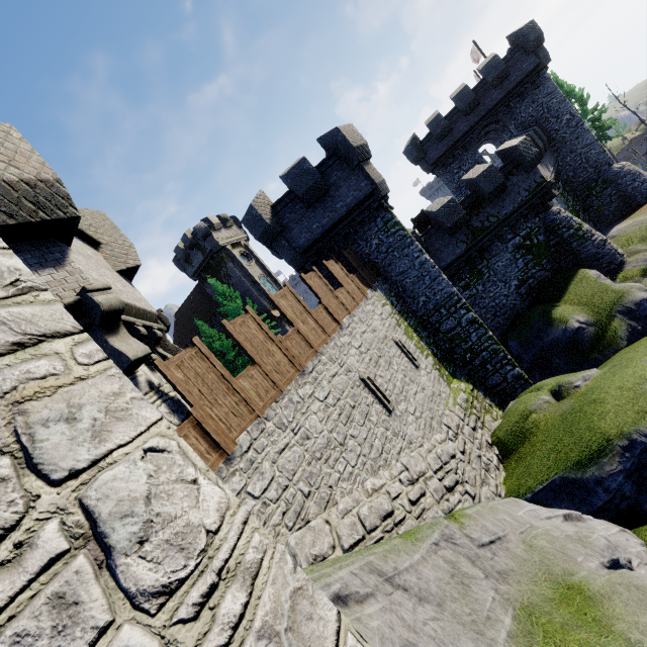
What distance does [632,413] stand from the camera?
32.2 feet

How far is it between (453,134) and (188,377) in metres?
30.8

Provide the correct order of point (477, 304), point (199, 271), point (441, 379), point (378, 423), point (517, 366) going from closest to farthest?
point (378, 423), point (441, 379), point (517, 366), point (477, 304), point (199, 271)

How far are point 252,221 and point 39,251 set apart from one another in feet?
35.3

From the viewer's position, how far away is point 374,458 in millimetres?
8680

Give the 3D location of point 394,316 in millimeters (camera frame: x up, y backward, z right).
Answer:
(293, -14445, 3182)

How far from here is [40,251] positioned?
5324 mm

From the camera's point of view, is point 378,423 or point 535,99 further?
point 535,99

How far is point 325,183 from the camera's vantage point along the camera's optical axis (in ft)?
48.8

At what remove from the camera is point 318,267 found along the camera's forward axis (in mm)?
15898

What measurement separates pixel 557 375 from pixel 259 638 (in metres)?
20.9

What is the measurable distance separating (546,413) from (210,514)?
1458cm

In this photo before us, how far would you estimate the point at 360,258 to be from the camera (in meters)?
15.2

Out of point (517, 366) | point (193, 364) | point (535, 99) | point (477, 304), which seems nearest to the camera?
point (193, 364)

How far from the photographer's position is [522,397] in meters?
14.6

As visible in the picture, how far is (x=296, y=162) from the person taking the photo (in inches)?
579

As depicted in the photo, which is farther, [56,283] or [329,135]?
[329,135]

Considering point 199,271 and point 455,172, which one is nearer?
point 455,172

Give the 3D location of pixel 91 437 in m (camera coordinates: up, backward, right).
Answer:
(-0.50, -1.41, -1.01)

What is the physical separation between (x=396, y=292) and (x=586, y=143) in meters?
22.7

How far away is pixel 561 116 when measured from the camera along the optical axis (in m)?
25.0

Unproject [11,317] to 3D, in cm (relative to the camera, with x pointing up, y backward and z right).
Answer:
(3, -148, -143)

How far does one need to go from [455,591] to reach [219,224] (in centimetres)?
4195
